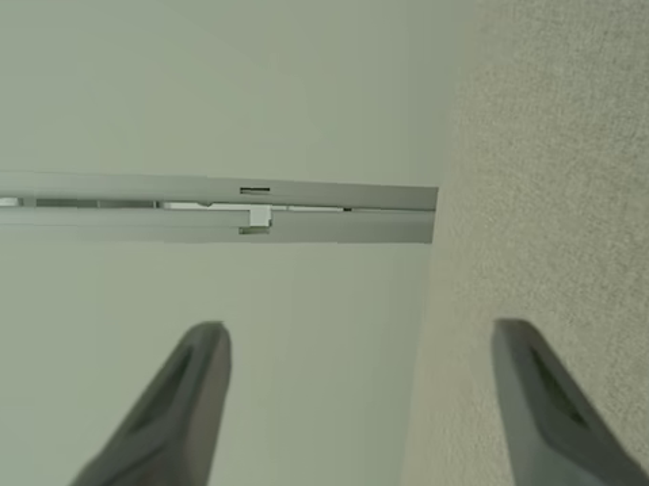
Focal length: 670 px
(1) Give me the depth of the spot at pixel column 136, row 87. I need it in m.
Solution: 0.623
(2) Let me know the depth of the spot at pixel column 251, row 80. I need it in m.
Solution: 0.639
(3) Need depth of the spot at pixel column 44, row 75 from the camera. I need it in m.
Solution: 0.612
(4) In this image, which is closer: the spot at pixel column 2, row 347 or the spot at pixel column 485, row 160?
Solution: spot at pixel column 485, row 160
